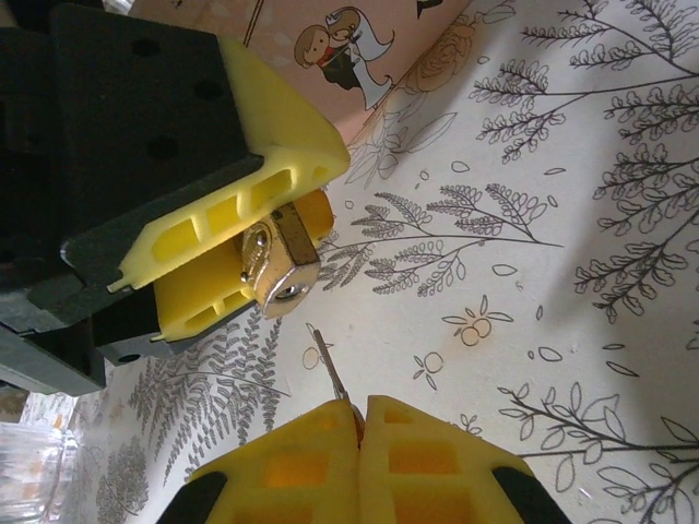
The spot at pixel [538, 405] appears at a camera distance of 4 in.
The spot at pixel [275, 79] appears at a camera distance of 4 in.
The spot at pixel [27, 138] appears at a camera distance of 3 in.
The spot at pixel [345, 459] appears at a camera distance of 3 in.
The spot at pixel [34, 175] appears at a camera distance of 3 in.
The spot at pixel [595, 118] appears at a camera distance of 4 in.
